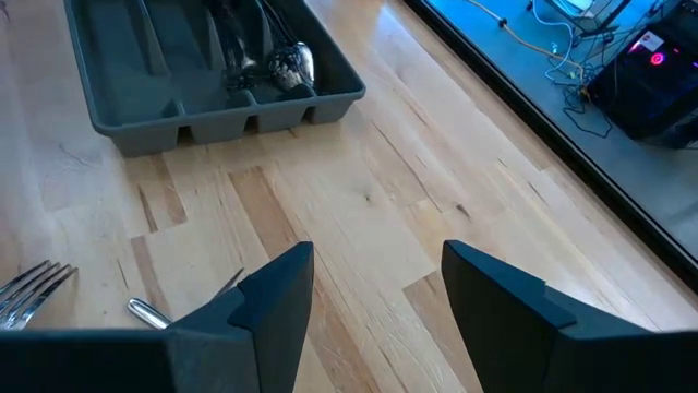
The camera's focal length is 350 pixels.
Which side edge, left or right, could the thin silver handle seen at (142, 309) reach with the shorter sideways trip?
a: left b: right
a: left

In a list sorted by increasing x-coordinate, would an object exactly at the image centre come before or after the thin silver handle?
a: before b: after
b: after

